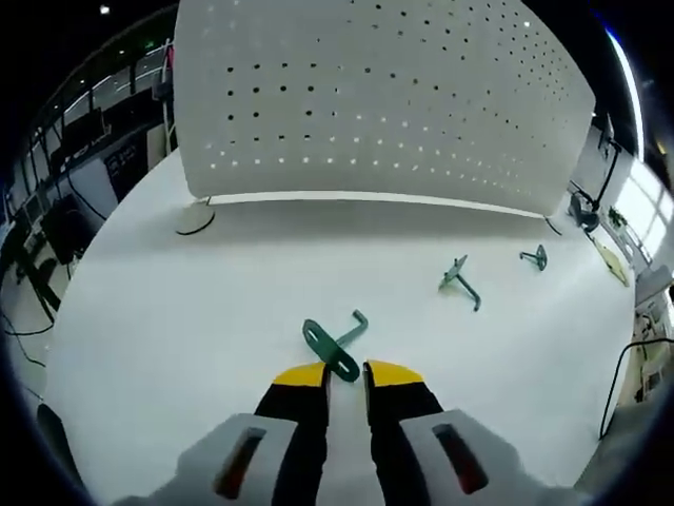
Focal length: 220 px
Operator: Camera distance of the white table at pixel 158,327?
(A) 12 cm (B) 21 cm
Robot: A
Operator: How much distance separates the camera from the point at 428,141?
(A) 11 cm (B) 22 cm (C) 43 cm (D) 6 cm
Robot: B
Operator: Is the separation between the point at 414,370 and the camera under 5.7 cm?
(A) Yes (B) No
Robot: B
